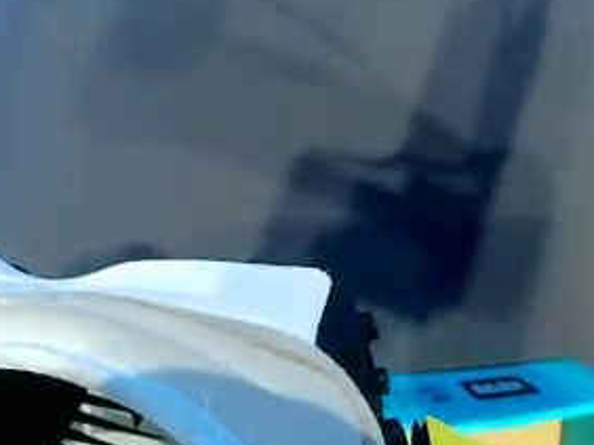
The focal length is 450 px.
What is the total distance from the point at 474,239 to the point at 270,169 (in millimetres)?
204

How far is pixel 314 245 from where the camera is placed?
407mm

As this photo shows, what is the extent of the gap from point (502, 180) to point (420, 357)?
19.1 centimetres

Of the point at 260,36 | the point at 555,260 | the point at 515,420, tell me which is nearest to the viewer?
the point at 515,420

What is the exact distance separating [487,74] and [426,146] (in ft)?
0.35

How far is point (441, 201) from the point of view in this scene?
40.3cm

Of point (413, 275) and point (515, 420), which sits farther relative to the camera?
point (413, 275)

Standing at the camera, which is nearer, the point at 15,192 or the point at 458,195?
the point at 458,195

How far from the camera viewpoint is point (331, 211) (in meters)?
0.41

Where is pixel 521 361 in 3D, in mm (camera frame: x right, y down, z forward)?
(217, 138, 383)

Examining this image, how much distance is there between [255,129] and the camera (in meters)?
0.42

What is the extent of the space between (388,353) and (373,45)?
0.30 m

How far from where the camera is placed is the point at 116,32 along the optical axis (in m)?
0.45

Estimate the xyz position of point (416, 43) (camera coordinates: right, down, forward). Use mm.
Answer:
(115, -186, 421)

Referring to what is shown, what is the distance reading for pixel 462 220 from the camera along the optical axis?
40.0cm

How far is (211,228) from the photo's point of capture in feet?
1.36

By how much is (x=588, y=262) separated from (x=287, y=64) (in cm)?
37.1

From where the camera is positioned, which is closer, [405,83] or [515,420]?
[515,420]

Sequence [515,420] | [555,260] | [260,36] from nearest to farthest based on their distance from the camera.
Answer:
[515,420] < [555,260] < [260,36]

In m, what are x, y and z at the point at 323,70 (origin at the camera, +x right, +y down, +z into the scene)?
(0.022, -0.150, 0.424)

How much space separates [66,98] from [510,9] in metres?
0.51

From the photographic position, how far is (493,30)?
1.371 ft

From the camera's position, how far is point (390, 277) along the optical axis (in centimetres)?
40.0
